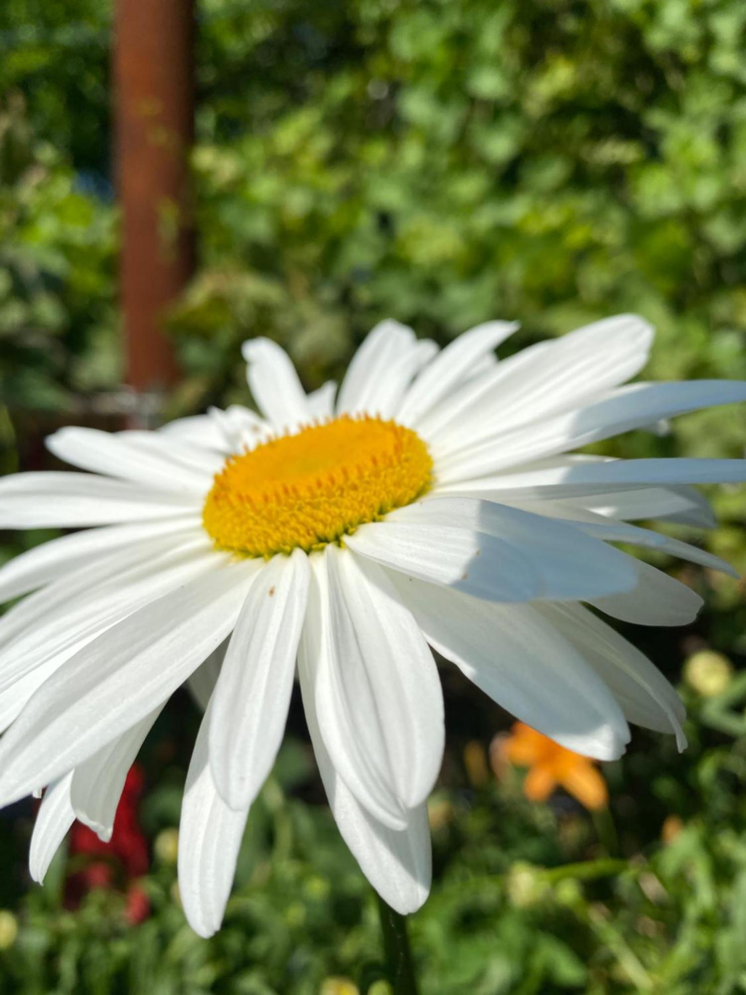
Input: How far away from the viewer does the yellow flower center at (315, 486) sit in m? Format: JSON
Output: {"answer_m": 0.150}
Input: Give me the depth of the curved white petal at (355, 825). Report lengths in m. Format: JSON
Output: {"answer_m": 0.126}
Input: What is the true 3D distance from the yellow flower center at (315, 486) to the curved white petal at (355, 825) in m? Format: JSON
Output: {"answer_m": 0.043}
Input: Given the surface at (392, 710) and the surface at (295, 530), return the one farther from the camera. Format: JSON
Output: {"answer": "surface at (295, 530)"}
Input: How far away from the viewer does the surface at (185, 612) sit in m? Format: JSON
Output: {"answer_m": 0.140}
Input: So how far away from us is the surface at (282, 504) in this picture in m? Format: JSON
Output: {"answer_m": 0.150}
